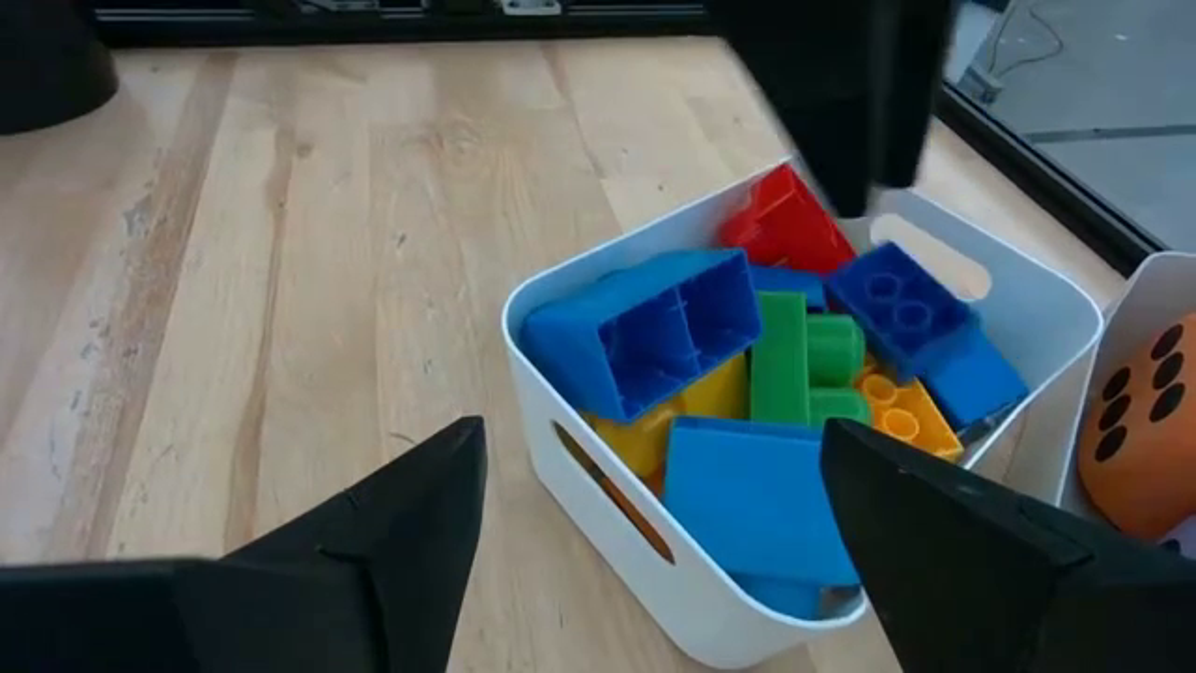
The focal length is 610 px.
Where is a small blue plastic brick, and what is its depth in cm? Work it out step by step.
Pixel: (916, 320)
Edges: (867, 255), (942, 357)
Apparent size = sqrt((942 - 867)**2 + (357 - 255)**2) = 127 px
True size ~ 4.8 cm
Distance from the camera = focal length * true size / apparent size = 610 * 4.8 / 127 = 23.1 cm
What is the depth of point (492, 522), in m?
0.235
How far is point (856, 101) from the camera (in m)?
0.149
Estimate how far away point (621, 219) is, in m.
0.366
